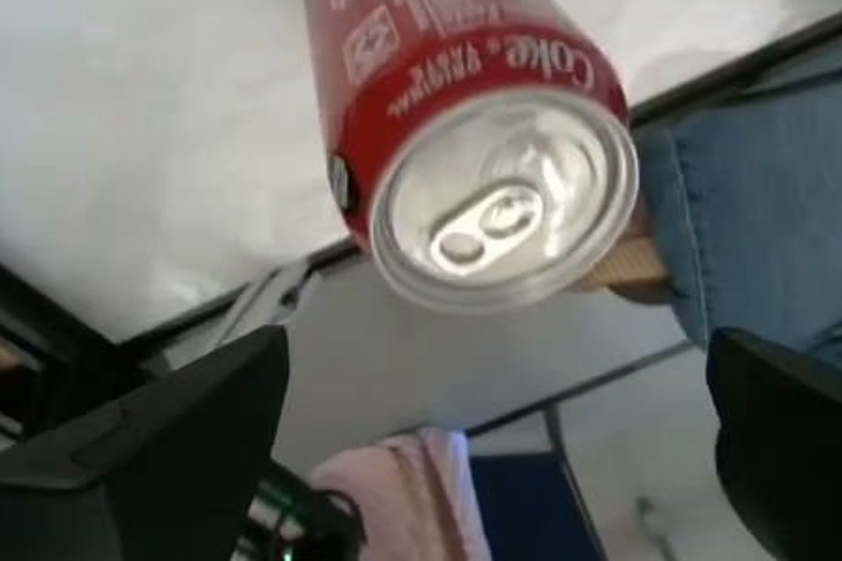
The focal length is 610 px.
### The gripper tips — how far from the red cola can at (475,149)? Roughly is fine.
The gap from the gripper tips to the red cola can at (475,149) is around 4 centimeters.

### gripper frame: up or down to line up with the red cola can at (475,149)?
In gripper coordinates, the vertical direction toward the red cola can at (475,149) is up.

